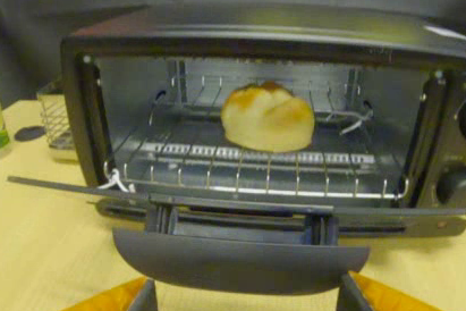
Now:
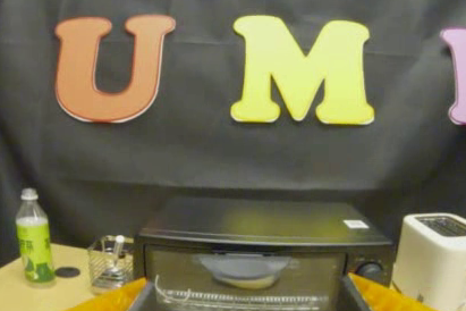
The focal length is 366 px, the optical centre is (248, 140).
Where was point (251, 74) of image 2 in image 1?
out of view
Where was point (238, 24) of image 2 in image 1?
out of view
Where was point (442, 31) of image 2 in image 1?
out of view
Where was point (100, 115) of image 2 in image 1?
out of view
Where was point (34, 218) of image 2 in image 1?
out of view
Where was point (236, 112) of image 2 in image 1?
out of view
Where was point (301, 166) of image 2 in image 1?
out of view
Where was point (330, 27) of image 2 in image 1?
out of view
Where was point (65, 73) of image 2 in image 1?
out of view
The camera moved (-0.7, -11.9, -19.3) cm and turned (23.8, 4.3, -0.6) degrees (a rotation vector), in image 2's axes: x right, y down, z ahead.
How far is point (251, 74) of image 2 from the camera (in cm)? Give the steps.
Match in image 1: out of view, so can't triangulate
Estimated depth ~ 83.3 cm
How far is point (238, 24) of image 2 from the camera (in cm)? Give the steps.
Match in image 1: out of view, so can't triangulate
Estimated depth ~ 84.6 cm
